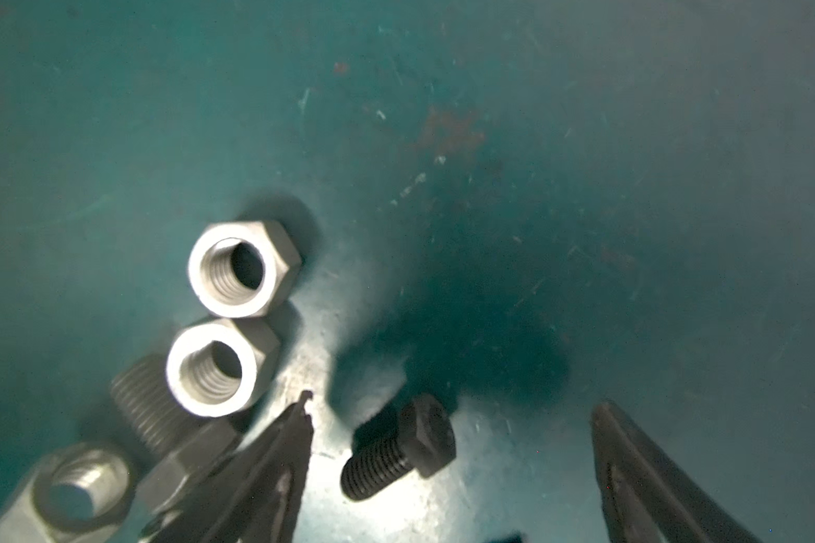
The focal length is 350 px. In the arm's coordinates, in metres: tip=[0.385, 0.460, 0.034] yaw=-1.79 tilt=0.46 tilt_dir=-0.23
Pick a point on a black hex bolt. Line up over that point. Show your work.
Black hex bolt: at (421, 446)
Where the gripper would land: (442, 412)
Offset right in the picture: about -0.005 m
Offset up in the picture: about -0.004 m
Picture right, in the arm's axes = (cos(yaw), sin(yaw)) = (cos(-1.79), sin(-1.79)) = (-0.217, -0.976)
Picture up, in the arm's axes = (-sin(yaw), cos(yaw)) = (0.976, -0.217)
Move = offset right * picture right + offset up * picture up = -0.005 * (-0.217, -0.976) + (-0.004) * (0.976, -0.217) = (-0.003, 0.006) m
New position = tip + move = (0.385, 0.460) + (-0.003, 0.006) = (0.382, 0.466) m
Distance to move = sqrt((-0.003)^2 + 0.006^2) = 0.007 m
Lined up before moving (within 0.02 m)? 0.007 < 0.02, so yes
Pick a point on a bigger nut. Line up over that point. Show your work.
Bigger nut: at (91, 468)
Where the gripper would land: (442, 412)
Offset right in the picture: about -0.100 m
Offset up in the picture: about -0.014 m
Picture right, in the arm's axes = (cos(yaw), sin(yaw)) = (cos(-1.79), sin(-1.79)) = (-0.217, -0.976)
Picture up, in the arm's axes = (-sin(yaw), cos(yaw)) = (0.976, -0.217)
Move = offset right * picture right + offset up * picture up = -0.100 * (-0.217, -0.976) + (-0.014) * (0.976, -0.217) = (0.008, 0.101) m
New position = tip + move = (0.385, 0.460) + (0.008, 0.101) = (0.393, 0.561) m
Distance to move = sqrt(0.008^2 + 0.101^2) = 0.101 m
Lined up before moving (within 0.02 m)? 0.101 >= 0.02, so no
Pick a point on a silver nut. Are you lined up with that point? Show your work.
Silver nut: at (226, 296)
Where the gripper would land: (442, 412)
Offset right in the picture: about -0.058 m
Offset up in the picture: about 0.032 m
Picture right, in the arm's axes = (cos(yaw), sin(yaw)) = (cos(-1.79), sin(-1.79)) = (-0.217, -0.976)
Picture up, in the arm's axes = (-sin(yaw), cos(yaw)) = (0.976, -0.217)
Move = offset right * picture right + offset up * picture up = -0.058 * (-0.217, -0.976) + 0.032 * (0.976, -0.217) = (0.044, 0.050) m
New position = tip + move = (0.385, 0.460) + (0.044, 0.050) = (0.429, 0.510) m
Distance to move = sqrt(0.044^2 + 0.050^2) = 0.067 m
Lined up (within 0.02 m)? 0.067 >= 0.02, so no
